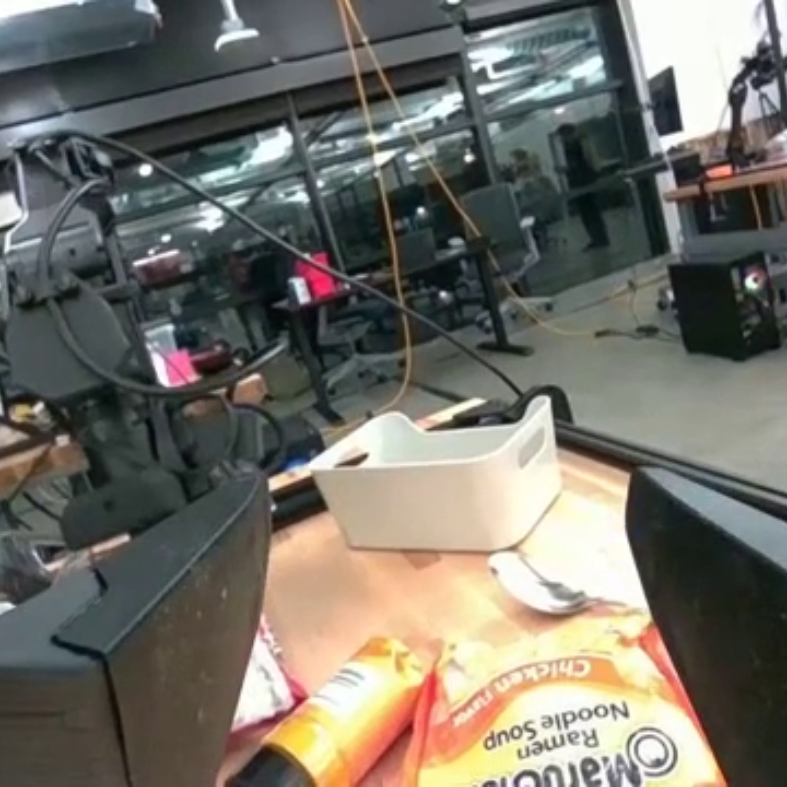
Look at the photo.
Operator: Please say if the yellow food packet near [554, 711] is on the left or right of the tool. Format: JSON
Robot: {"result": "right"}
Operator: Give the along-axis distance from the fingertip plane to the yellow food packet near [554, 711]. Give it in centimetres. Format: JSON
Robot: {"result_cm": 15.1}
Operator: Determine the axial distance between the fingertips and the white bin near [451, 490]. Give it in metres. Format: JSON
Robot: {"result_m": 0.389}
